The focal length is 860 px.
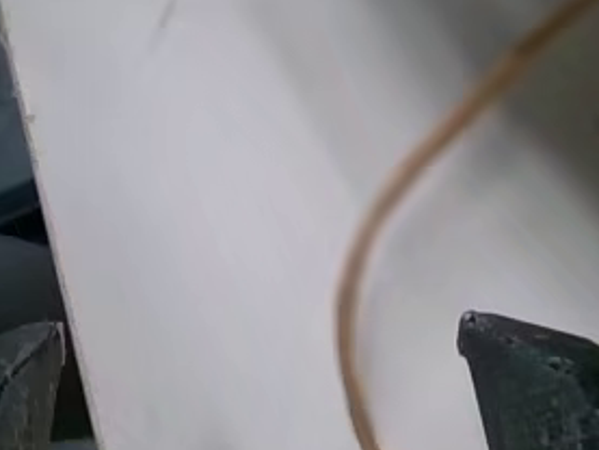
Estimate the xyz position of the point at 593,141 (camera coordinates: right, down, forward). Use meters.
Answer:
(0.061, -0.017, 0.190)

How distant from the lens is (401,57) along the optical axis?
210 millimetres

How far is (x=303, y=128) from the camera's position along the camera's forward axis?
20.3cm

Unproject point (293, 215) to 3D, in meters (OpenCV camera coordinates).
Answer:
(-0.002, -0.002, 0.191)

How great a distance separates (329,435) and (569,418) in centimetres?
9.0

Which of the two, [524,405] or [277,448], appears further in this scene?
[277,448]

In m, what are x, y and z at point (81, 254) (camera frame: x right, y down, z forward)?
(-0.051, 0.007, 0.194)

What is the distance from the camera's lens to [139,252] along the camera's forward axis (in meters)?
0.192

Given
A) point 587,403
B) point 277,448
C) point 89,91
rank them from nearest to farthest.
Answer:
1. point 587,403
2. point 277,448
3. point 89,91

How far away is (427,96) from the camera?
0.202m

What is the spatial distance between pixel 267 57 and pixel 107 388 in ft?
0.301

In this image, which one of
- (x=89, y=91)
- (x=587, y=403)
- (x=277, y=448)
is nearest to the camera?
(x=587, y=403)

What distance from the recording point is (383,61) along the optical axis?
0.688ft

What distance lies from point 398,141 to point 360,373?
5.5 cm

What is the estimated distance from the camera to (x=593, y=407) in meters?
0.077

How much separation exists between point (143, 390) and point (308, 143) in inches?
2.69

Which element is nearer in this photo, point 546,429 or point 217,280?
point 546,429

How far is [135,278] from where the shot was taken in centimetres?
18.9

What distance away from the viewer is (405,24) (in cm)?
21.5

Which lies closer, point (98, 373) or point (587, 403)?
point (587, 403)

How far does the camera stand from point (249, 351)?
0.175 meters
